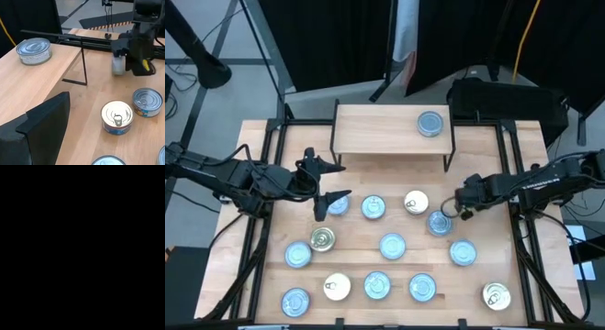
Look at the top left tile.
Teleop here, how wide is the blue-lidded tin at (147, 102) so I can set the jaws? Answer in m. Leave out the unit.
0.084
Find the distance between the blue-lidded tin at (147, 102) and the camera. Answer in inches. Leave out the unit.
18.9
